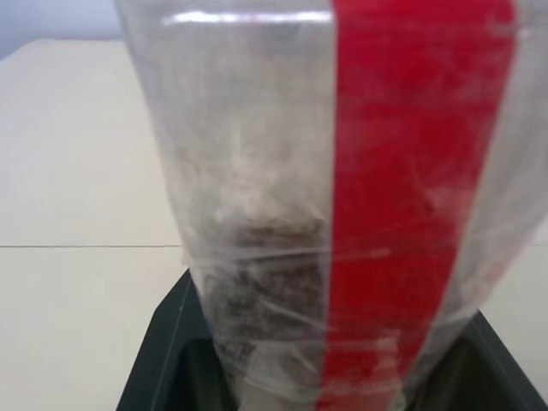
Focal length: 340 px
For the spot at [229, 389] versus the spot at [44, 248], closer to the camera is the spot at [229, 389].
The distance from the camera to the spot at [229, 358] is 0.06 m.
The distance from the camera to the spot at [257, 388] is 0.06 m.
